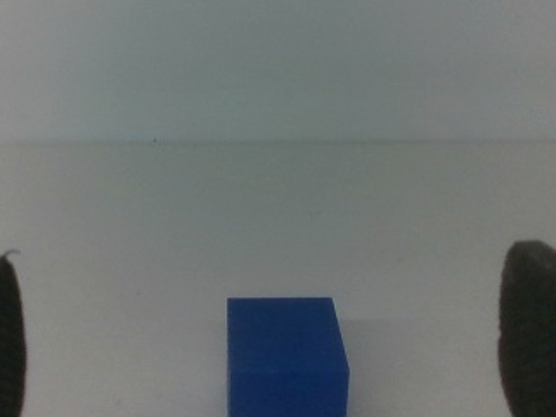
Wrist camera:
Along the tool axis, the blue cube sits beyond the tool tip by 16.7 centimetres.
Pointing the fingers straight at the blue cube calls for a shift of 1.8 centimetres to the right and 15.1 centimetres down.
